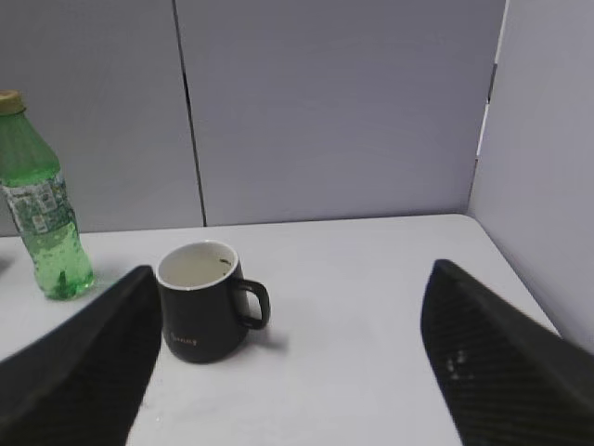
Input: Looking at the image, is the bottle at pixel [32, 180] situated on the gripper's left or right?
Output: Looks like left.
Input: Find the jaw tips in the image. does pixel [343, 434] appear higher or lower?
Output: In the image, pixel [343, 434] appears lower than the jaw tips.
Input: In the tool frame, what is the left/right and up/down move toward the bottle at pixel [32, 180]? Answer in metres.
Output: Shift 0.255 m left and 0.093 m down.
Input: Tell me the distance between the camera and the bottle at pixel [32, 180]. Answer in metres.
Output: Roughly 0.458 m.
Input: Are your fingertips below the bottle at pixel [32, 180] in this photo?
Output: Yes.
